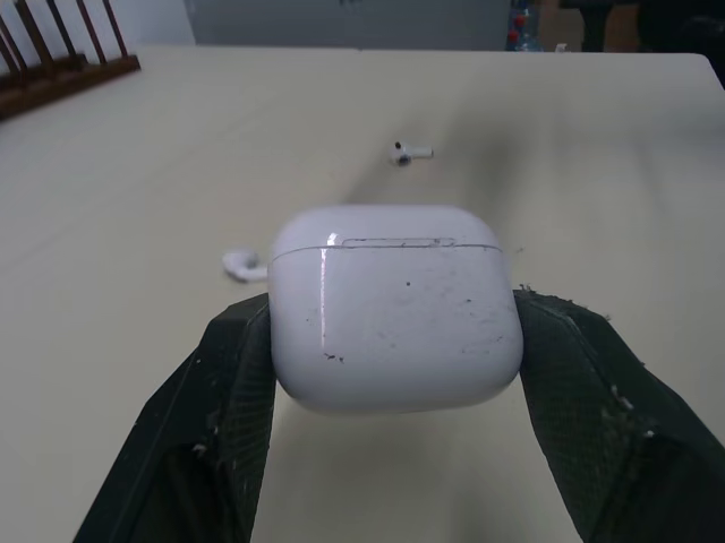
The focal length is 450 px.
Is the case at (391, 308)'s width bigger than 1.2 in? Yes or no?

Yes

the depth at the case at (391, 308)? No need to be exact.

8 cm

